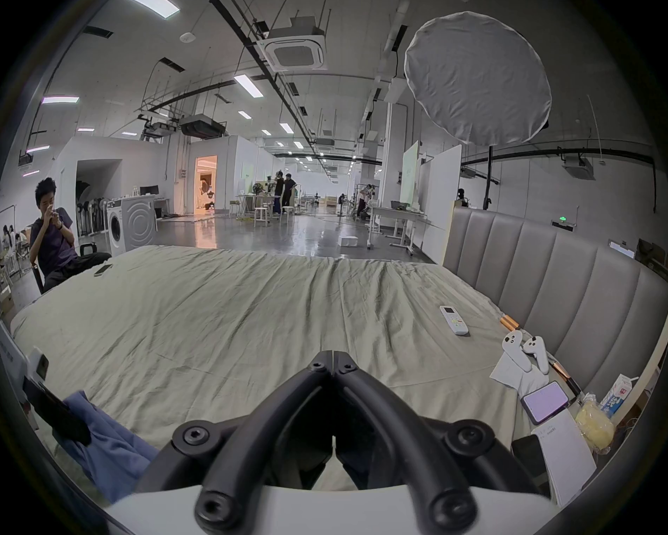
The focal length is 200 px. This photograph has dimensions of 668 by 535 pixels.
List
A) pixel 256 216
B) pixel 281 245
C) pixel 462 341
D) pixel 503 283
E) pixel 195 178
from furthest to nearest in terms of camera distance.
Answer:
pixel 195 178 > pixel 256 216 > pixel 281 245 > pixel 503 283 > pixel 462 341

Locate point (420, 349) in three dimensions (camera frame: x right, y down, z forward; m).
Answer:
(0.198, 0.187, 0.402)

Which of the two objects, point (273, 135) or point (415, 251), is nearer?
point (415, 251)

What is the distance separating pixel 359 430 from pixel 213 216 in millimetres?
7116

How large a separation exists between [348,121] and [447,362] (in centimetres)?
820.5

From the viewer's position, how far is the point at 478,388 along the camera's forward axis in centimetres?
28.1

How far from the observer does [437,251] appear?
2.69 m

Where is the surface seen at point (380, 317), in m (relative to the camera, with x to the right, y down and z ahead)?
(0.128, 0.136, 0.526)

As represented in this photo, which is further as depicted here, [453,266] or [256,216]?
[256,216]

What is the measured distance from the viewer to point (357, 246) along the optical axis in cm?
343.8

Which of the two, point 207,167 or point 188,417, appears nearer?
point 188,417

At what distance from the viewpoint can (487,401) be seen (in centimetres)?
24.6

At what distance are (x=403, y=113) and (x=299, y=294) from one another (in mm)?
6600

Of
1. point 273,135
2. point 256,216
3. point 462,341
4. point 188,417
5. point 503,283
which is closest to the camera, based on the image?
point 188,417

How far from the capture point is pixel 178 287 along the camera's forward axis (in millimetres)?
540

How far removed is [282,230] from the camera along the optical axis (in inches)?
172.49

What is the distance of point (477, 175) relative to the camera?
22.268ft

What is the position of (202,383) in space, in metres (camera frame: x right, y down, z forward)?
(-0.225, 0.198, 0.256)

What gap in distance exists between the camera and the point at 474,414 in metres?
0.23

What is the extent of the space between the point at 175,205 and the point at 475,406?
8.17m

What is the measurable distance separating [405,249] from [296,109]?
20.823ft

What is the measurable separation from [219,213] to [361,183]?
515.4 cm

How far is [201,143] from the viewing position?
5330 mm
